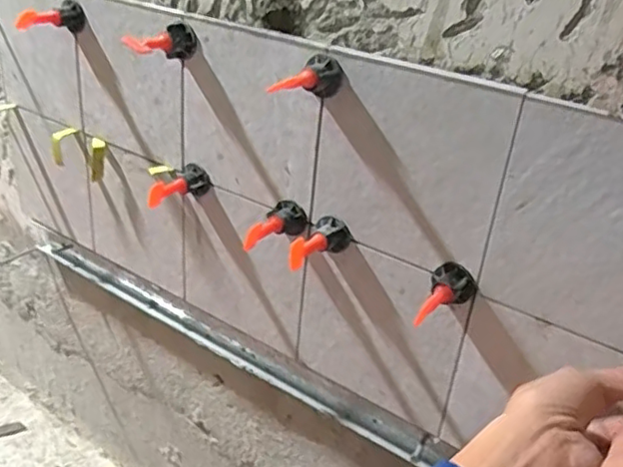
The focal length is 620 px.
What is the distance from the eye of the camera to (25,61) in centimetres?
68.8

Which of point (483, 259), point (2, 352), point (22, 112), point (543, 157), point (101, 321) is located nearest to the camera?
point (543, 157)

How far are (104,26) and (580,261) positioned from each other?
18.42 inches

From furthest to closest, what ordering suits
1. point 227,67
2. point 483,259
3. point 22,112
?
point 22,112 → point 227,67 → point 483,259

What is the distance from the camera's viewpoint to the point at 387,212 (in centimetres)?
47.7

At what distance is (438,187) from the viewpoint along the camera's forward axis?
0.445 meters

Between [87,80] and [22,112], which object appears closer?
[87,80]

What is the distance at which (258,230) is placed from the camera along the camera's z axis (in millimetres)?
502

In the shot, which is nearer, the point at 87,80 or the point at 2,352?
the point at 87,80

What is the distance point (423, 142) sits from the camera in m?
0.439

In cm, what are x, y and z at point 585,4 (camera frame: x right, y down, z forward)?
(16.3, -13.7, 37.0)

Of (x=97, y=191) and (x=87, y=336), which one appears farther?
(x=87, y=336)

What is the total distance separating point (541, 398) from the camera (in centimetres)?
34.5

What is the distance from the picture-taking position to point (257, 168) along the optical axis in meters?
0.543

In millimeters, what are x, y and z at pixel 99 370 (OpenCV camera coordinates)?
(-300, 194, 877)

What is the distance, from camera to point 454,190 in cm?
43.9

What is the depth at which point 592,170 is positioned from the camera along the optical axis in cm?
37.9

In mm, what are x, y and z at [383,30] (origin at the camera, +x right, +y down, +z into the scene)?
(53, -149, 454)

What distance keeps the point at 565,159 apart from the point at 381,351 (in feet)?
0.753

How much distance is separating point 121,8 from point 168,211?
19.6 cm

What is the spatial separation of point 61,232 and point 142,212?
167 mm

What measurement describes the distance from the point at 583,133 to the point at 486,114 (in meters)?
0.061

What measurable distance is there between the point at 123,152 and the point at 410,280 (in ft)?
1.089
